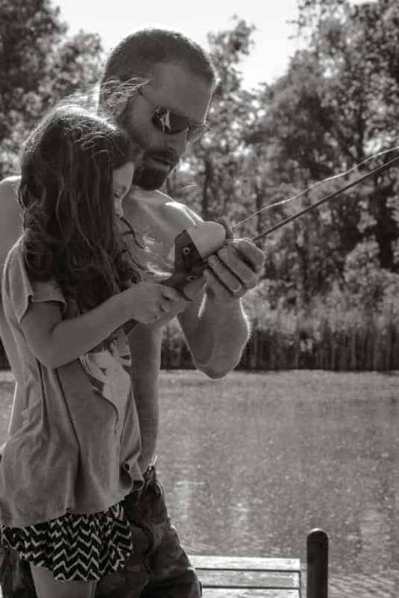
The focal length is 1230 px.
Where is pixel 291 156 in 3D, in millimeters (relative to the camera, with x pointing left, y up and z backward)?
(-2734, 4245, -36583)

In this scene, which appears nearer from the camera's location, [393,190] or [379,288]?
[379,288]

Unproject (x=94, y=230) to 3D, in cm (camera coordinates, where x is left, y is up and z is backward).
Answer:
(17, 11, -198)

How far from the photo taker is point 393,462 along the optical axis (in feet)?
33.4

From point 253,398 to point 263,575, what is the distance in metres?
10.2

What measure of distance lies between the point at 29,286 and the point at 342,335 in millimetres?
17044

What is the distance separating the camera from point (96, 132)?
2.01m

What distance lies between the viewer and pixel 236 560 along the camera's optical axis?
14.8 feet

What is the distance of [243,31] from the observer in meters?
33.6

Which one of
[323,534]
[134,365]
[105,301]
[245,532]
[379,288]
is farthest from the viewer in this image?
[379,288]

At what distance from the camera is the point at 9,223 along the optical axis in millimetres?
2167

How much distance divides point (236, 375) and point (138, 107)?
1497cm

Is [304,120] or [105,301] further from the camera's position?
[304,120]

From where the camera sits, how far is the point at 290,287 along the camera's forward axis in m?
33.8

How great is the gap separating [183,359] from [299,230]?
1657 centimetres

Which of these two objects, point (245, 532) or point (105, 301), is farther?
point (245, 532)

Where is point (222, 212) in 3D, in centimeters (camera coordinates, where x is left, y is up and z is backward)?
(-66, 246, -3492)

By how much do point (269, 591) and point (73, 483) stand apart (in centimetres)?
230

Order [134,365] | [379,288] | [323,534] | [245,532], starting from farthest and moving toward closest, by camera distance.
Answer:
[379,288], [245,532], [323,534], [134,365]

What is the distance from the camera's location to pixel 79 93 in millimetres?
2251

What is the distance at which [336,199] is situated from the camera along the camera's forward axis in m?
34.2

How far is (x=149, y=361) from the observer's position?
2.29 m

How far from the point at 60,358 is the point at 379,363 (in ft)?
54.9
